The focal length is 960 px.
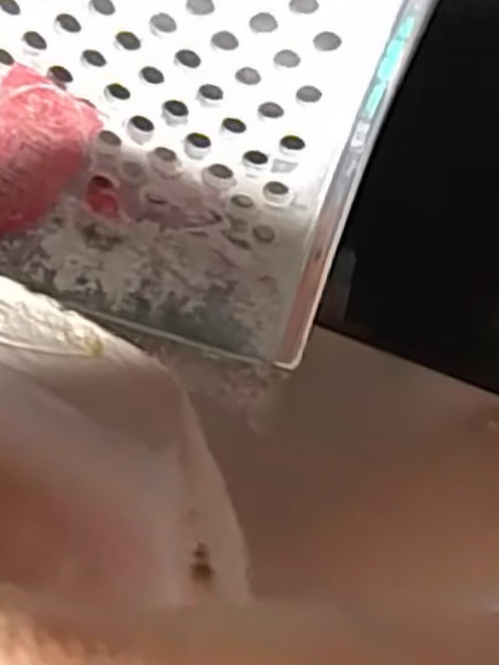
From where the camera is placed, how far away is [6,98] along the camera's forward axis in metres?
0.16

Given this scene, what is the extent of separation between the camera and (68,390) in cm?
10.4

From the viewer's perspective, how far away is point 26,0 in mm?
144

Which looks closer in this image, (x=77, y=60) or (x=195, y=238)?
(x=77, y=60)

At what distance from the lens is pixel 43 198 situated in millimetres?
168

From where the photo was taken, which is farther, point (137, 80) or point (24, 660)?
point (137, 80)

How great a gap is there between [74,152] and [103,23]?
2.6 centimetres

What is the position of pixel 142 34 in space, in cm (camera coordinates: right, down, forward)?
(-1.7, -4.6, 14.5)

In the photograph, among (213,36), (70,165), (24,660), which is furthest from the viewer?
(70,165)

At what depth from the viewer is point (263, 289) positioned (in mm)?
174

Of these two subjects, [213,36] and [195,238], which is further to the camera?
[195,238]

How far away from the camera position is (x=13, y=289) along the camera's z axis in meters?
0.11

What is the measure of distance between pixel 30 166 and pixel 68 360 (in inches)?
2.78

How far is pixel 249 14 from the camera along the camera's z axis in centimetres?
14.0

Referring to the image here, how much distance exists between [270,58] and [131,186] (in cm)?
3.6

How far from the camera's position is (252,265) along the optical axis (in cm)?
17.2

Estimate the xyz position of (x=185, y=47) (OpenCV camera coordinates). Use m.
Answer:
(-0.010, -0.044, 0.146)

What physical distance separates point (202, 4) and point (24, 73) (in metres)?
0.03

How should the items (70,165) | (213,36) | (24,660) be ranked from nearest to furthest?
(24,660)
(213,36)
(70,165)

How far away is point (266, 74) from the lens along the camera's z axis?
147 millimetres

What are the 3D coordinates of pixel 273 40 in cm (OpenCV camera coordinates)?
(0.4, -4.4, 14.2)
